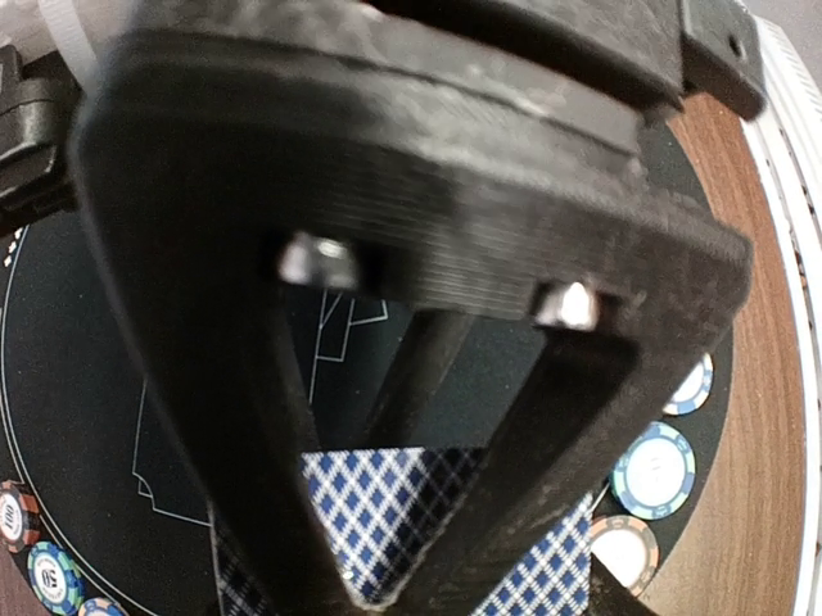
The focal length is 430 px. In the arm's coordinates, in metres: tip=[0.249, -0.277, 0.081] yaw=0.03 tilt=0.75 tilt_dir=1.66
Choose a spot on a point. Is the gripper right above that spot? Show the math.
Point: pixel (374, 598)
Spot straight below the gripper: (427, 545)
Gap right in the picture ~ -0.006 m
Gap up in the picture ~ -0.002 m
Picture right, in the arm's axes = (cos(yaw), sin(yaw)) = (cos(0.03), sin(0.03)) = (1.000, 0.030)
Picture up, in the arm's axes = (-sin(yaw), cos(yaw)) = (-0.030, 1.000)
Move = gap right * picture right + gap up * picture up = -0.006 * (1.000, 0.030) + (-0.002) * (-0.030, 1.000) = (-0.006, -0.002) m
Goal = tip + move = (0.249, -0.277) + (-0.006, -0.002) = (0.243, -0.279) m
Distance to move = sqrt((-0.006)**2 + (-0.002)**2) = 0.006 m
Lined up (within 0.02 m)? 0.006 < 0.02, so yes
